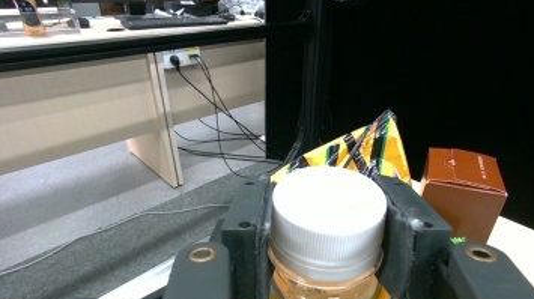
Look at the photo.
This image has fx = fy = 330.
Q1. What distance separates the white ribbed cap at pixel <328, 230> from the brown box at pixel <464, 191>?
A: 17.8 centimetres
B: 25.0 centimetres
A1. A

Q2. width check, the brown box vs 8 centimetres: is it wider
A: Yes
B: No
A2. B

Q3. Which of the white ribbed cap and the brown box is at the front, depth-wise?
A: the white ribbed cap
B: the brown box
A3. A

